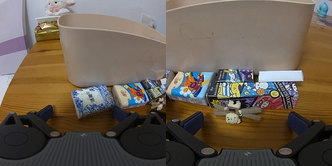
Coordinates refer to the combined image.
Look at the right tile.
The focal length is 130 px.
the toy clip near (237,111) camera depth:
14.7 centimetres
point (205,77) camera depth:
17.6 centimetres
the tub near (231,33) camera depth:
14.0 centimetres
point (229,77) camera depth:
17.5 centimetres
